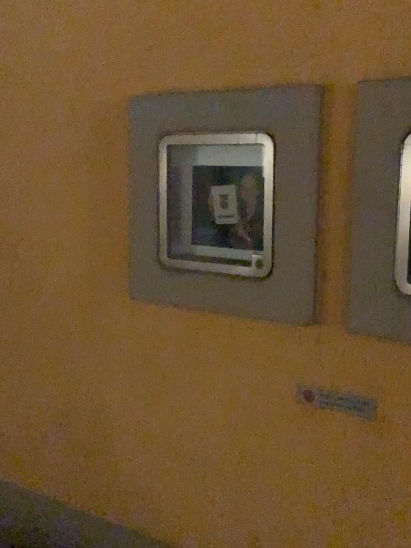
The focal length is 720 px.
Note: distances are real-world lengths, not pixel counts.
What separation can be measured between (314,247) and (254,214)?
261 mm

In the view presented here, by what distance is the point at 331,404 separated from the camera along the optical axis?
215cm

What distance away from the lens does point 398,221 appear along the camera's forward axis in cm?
193

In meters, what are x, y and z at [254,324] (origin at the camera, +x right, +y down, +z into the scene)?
(0.15, 0.16, 2.26)

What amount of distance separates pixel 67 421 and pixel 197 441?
2.06ft

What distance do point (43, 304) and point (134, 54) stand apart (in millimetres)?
1035

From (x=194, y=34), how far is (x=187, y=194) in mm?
514

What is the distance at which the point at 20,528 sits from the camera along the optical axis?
3.07 meters

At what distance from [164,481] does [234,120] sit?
4.25ft

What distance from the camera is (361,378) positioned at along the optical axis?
6.85 feet

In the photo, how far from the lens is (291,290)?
6.99 feet

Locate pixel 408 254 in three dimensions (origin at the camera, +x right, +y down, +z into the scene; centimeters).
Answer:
(56, -5, 199)

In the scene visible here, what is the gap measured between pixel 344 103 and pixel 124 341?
116cm

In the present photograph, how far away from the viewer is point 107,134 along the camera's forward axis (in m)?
2.51

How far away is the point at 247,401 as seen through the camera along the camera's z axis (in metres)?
2.33

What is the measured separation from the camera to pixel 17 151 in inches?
110

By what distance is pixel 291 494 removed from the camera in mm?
2277

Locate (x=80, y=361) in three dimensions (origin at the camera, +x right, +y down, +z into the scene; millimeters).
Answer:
(-475, 332, 2742)
